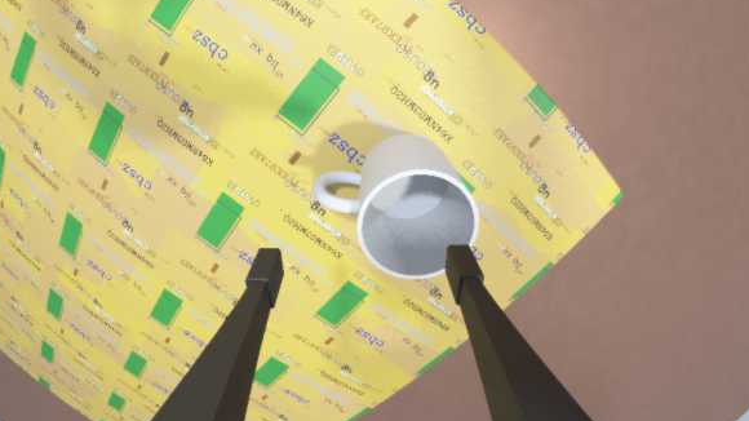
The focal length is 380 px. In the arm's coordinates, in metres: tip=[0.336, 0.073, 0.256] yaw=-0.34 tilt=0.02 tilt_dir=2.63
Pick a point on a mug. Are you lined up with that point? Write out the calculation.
Mug: pixel (406, 205)
Spot straight below the gripper: (366, 139)
Gap right in the picture ≈ 0.036 m
Gap up in the picture ≈ -0.063 m
Picture right, in the arm's axes = (cos(yaw), sin(yaw)) = (cos(-0.34), sin(-0.34)) = (0.943, -0.333)
Picture up, in the arm's axes = (-sin(yaw), cos(yaw)) = (0.333, 0.943)
Move = gap right * picture right + gap up * picture up = 0.036 * (0.943, -0.333) + (-0.063) * (0.333, 0.943) = (0.013, -0.071) m
Target = tip + move = (0.336, 0.073) + (0.013, -0.071) = (0.349, 0.002) m
Distance to move = sqrt(0.013^2 + (-0.071)^2) = 0.072 m
Lined up (within 0.02 m)? 0.072 >= 0.02, so no
